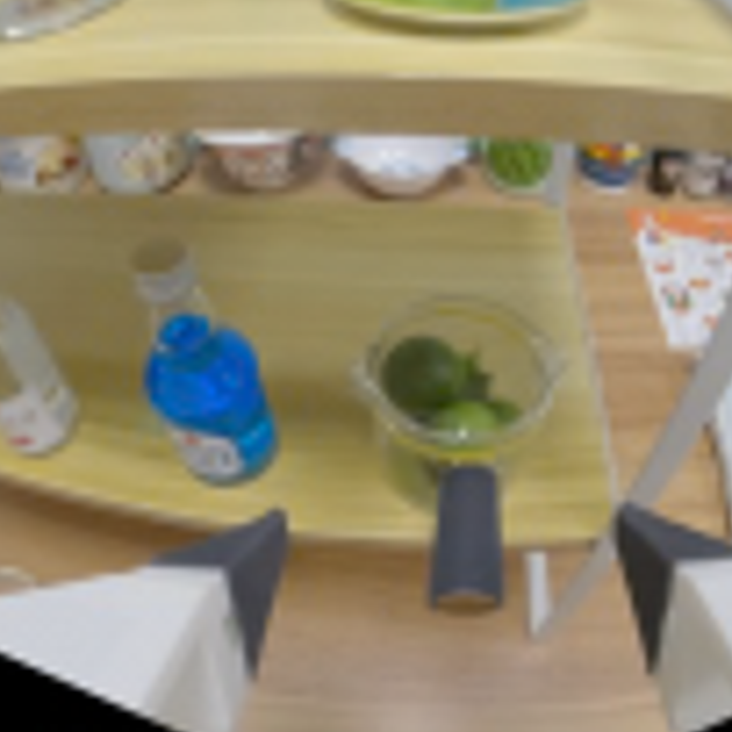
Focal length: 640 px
Question: Camera-to-short dark grey stub at 470,541 range? Report lengths in meters.
Answer: Roughly 0.170 m.

Question: Give the pixel coordinates of the round blue bottle.
Answer: 211,398

